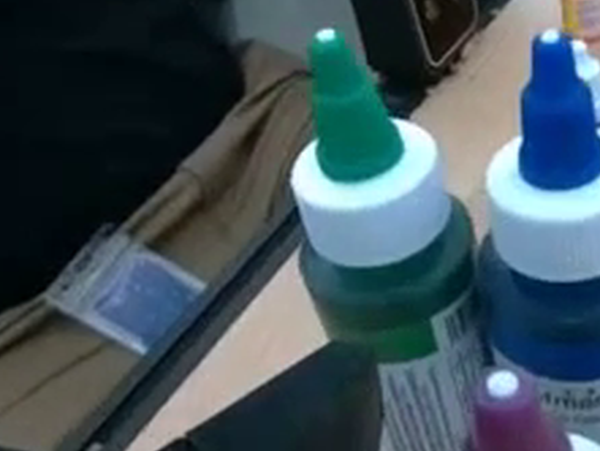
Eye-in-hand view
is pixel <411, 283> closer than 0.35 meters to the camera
yes
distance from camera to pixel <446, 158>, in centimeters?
about 31 centimeters
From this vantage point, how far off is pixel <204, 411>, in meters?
about 0.25 meters
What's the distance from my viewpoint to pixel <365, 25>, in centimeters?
about 34 centimeters
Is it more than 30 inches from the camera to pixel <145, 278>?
no
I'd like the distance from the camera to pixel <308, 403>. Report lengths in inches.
about 3 inches
